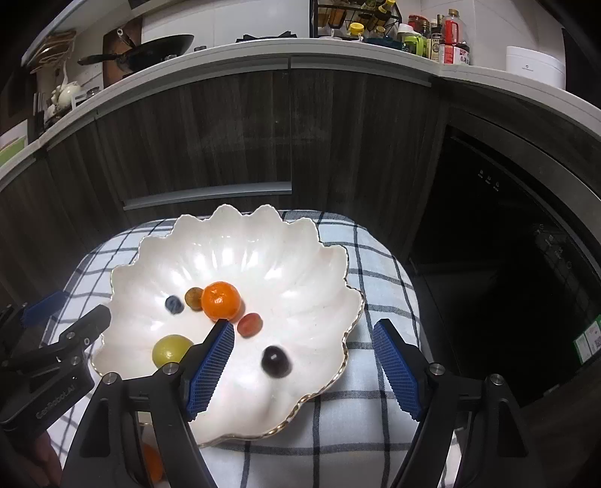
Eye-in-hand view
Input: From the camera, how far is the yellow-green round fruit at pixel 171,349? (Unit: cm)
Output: 17.0 cm.
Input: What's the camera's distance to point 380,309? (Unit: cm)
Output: Looks like 25.5 cm.
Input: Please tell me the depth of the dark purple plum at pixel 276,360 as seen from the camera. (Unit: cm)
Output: That's 19.3 cm.
